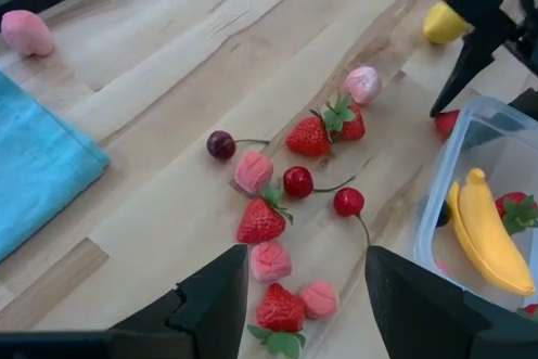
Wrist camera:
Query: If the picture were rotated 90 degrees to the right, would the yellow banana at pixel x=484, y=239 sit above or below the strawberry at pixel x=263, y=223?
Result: below
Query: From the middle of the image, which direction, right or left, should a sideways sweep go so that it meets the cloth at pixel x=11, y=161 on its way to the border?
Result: left
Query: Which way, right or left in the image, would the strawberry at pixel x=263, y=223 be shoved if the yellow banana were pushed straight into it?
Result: left
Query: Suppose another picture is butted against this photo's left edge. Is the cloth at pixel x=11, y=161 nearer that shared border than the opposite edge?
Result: yes
